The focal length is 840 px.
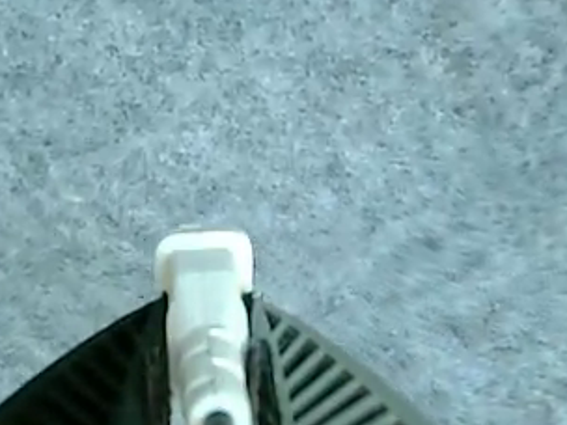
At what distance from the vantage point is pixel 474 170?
0.514 feet

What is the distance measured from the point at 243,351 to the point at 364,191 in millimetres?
53

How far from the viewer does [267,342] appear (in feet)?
0.39

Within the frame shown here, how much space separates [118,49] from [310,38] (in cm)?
3.5

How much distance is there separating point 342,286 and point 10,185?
7.2 cm

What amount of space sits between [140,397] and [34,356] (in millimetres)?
99

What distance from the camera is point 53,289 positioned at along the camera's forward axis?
18.7 cm

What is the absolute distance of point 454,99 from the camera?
0.489 feet

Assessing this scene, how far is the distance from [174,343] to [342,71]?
0.06m

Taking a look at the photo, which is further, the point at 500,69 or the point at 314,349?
the point at 500,69

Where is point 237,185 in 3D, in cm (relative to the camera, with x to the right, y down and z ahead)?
(-0.9, -0.5, 16.5)

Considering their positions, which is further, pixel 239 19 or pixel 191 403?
pixel 239 19

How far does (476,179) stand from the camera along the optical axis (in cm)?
15.8

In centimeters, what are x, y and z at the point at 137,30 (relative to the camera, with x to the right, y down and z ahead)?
(-2.6, -3.2, 14.8)

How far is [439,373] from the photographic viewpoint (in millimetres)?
189

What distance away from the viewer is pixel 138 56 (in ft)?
0.50

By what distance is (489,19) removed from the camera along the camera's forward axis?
0.14 m

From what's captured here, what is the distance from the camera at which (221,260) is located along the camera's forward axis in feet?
0.44

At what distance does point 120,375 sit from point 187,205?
62mm

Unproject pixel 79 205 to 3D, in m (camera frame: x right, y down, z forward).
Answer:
(-0.042, -0.001, 0.172)

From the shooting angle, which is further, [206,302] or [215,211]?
[215,211]
